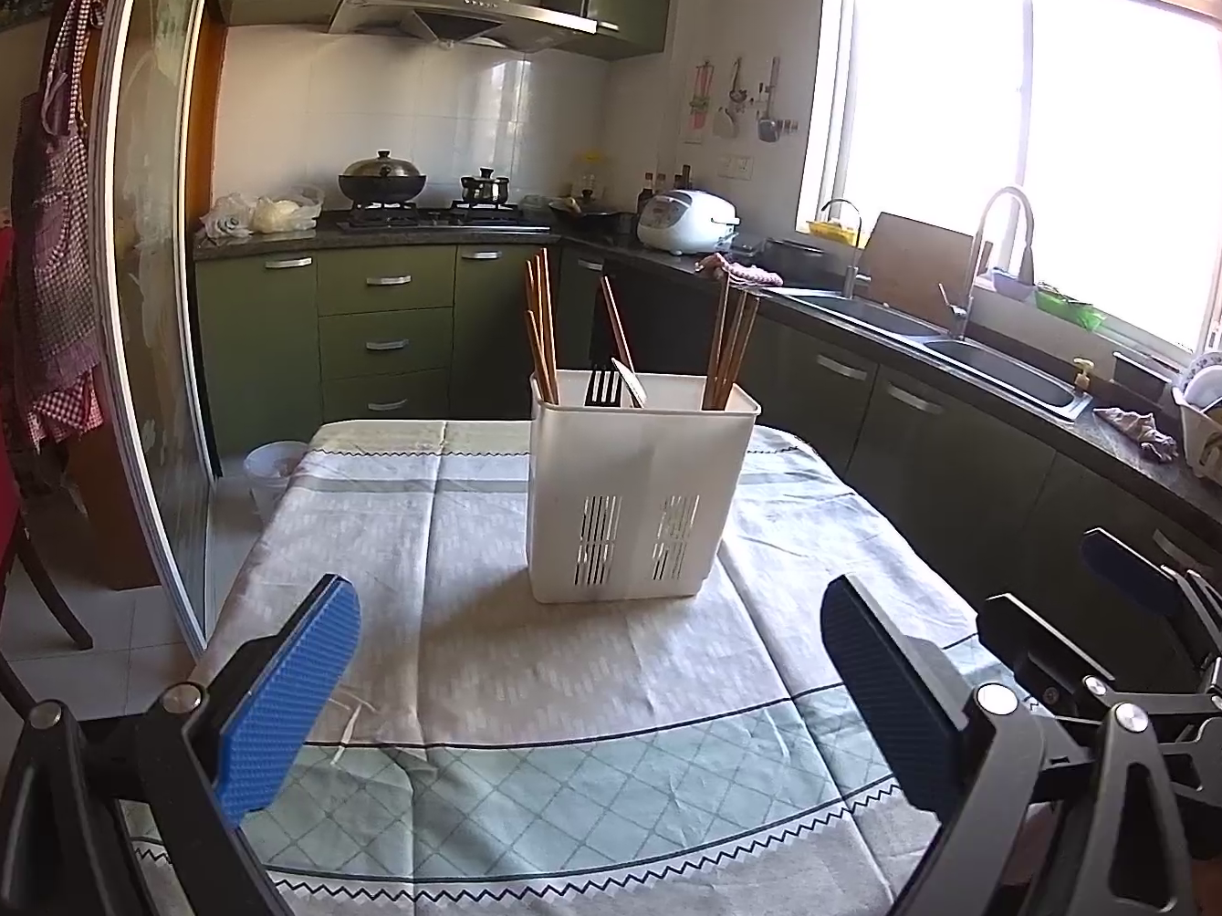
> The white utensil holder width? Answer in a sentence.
The true width of the white utensil holder is 13.8 centimetres.
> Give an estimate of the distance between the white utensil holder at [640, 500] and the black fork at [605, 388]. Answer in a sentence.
The real-world distance between the white utensil holder and the black fork is approximately 8.0 centimetres.
